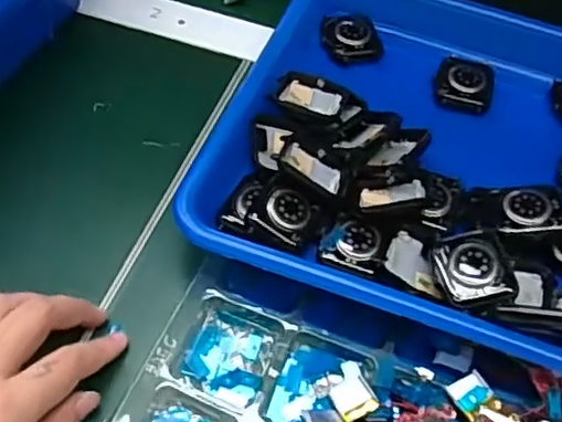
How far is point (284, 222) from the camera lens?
1.159 ft

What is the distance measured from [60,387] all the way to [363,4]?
322 millimetres

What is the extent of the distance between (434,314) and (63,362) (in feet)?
0.59

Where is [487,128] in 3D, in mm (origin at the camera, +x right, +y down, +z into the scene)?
(130, -52, 421)

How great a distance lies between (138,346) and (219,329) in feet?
0.14

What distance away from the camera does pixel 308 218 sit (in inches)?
14.18

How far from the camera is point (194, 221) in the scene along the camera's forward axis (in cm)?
34.4

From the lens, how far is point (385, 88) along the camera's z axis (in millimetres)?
437

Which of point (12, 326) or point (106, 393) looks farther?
point (106, 393)

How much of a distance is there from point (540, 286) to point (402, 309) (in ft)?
0.25

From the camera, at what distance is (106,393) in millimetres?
320

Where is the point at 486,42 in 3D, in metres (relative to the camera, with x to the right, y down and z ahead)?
(0.143, -0.117, 0.467)

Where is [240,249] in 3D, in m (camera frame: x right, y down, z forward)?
(-0.021, 0.020, 0.341)

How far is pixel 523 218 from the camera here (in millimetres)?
358

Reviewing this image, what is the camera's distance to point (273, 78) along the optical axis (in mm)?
407

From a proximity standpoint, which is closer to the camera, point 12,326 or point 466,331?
point 12,326

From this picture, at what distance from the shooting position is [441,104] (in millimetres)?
433

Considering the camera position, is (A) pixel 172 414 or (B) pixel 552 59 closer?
(A) pixel 172 414

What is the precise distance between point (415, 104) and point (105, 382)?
0.26 meters

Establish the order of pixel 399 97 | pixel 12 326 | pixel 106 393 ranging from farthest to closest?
pixel 399 97 > pixel 106 393 > pixel 12 326

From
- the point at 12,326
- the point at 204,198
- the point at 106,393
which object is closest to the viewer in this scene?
the point at 12,326

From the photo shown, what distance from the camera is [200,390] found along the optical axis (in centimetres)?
32.5

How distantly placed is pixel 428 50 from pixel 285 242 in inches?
7.55
